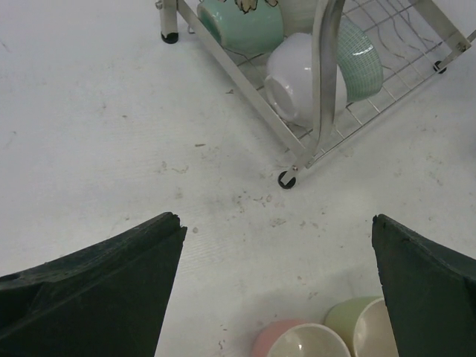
If the camera turned toward the mint-green bowl located at (356, 55) and badly overshot, from which edge of the view would the mint-green bowl located at (356, 55) leave, right or left?
Answer: left
To slip past the mint-green bowl located at (356, 55) without contact, should the gripper travel along the right or left part of the frame?
Answer: left
